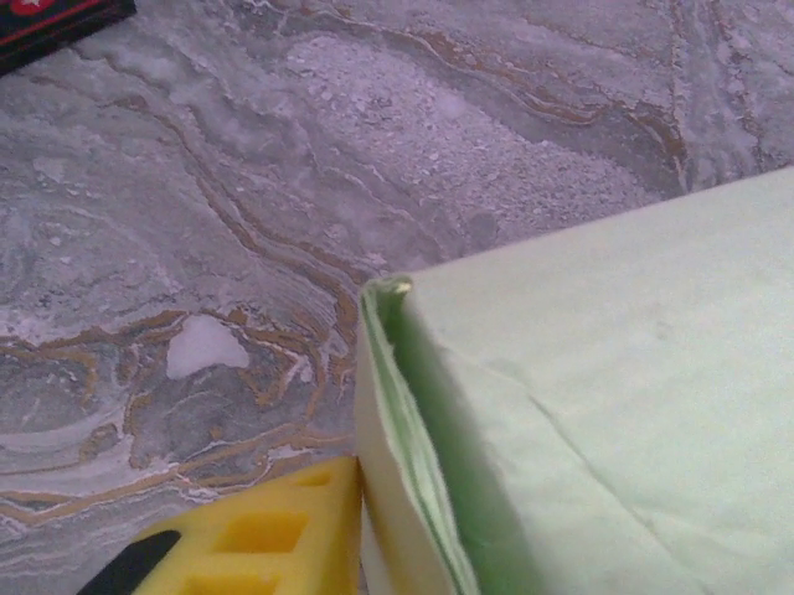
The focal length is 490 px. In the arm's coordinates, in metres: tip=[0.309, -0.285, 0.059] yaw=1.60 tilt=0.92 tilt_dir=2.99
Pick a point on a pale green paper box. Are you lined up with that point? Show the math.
Pale green paper box: at (575, 393)
Spot straight below the gripper: (409, 481)
Offset right in the image ~ 0.017 m
Offset up in the image ~ 0.009 m
Image right, in the arm's axes = (cos(yaw), sin(yaw)) = (cos(1.60), sin(1.60)) = (-0.029, 1.000)
Image up, in the arm's axes = (-sin(yaw), cos(yaw)) = (-1.000, -0.029)
Move = offset right * image right + offset up * image up = 0.017 * (-0.029, 1.000) + 0.009 * (-1.000, -0.029) = (-0.009, 0.017) m
Goal = tip + move = (0.309, -0.285) + (-0.009, 0.017) = (0.300, -0.268) m
Length of the move = sqrt((-0.009)**2 + 0.017**2) = 0.019 m
Lined up (within 0.02 m)? 0.019 < 0.02, so yes
